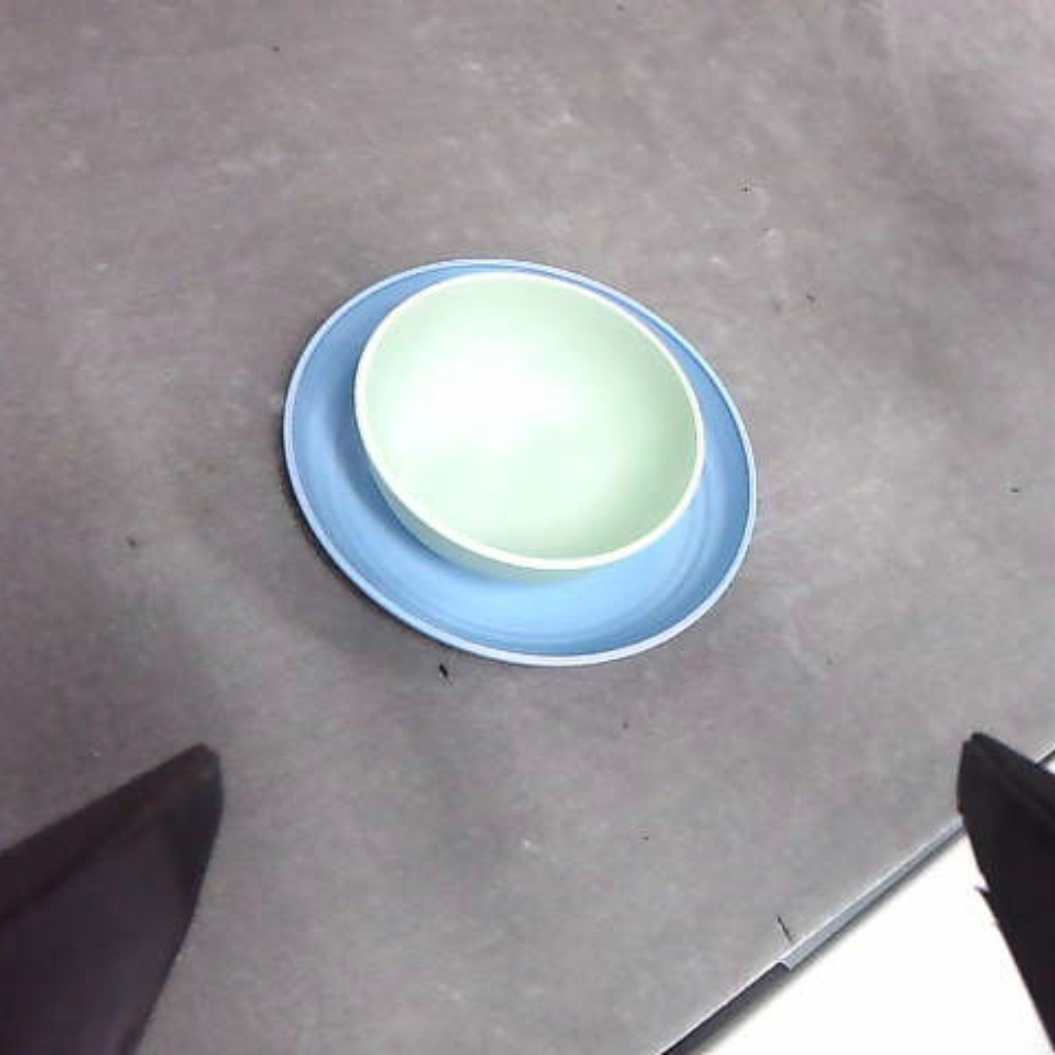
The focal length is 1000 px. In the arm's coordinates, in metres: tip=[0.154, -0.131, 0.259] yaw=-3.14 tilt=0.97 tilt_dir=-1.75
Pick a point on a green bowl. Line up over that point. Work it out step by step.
Green bowl: at (530, 429)
Spot straight below the gripper: (409, 1038)
Error right in the image ≈ 0.027 m
Error up in the image ≈ 0.240 m
Image right, in the arm's axes = (cos(yaw), sin(yaw)) = (cos(-3.14), sin(-3.14)) = (-1.000, -0.002)
Image up, in the arm's axes = (-sin(yaw), cos(yaw)) = (0.002, -1.000)
Move = error right · image right + error up · image up = 0.027 · (-1.000, -0.002) + 0.240 · (0.002, -1.000) = (-0.027, -0.240) m
Target = tip + move = (0.154, -0.131) + (-0.027, -0.240) = (0.127, -0.371) m
Distance to move = √((-0.027)² + (-0.240)²) = 0.242 m
Lined up already (within 0.02 m)? 0.242 ≥ 0.02, so no
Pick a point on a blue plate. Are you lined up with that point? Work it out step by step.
Blue plate: at (609, 614)
Spot straight below the gripper: (409, 1038)
Error right in the image ≈ 0.064 m
Error up in the image ≈ 0.155 m
Image right, in the arm's axes = (cos(yaw), sin(yaw)) = (cos(-3.14), sin(-3.14)) = (-1.000, -0.002)
Image up, in the arm's axes = (-sin(yaw), cos(yaw)) = (0.002, -1.000)
Move = error right · image right + error up · image up = 0.064 · (-1.000, -0.002) + 0.155 · (0.002, -1.000) = (-0.064, -0.155) m
Target = tip + move = (0.154, -0.131) + (-0.064, -0.155) = (0.090, -0.286) m
Distance to move = √((-0.064)² + (-0.155)²) = 0.168 m
Lined up (within 0.02 m)? 0.168 ≥ 0.02, so no
